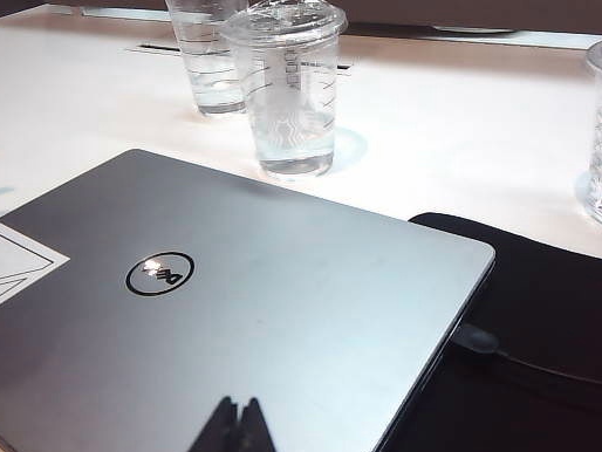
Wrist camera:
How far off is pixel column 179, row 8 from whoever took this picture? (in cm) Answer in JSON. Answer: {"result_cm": 49.7}
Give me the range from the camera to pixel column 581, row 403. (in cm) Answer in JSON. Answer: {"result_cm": 24.0}
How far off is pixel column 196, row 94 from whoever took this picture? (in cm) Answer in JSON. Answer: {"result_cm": 55.4}
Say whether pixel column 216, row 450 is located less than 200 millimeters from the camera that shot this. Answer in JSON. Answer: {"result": true}
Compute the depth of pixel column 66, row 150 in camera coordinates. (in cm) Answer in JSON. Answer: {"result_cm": 52.0}
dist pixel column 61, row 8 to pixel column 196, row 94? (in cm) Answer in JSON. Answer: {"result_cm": 69.0}
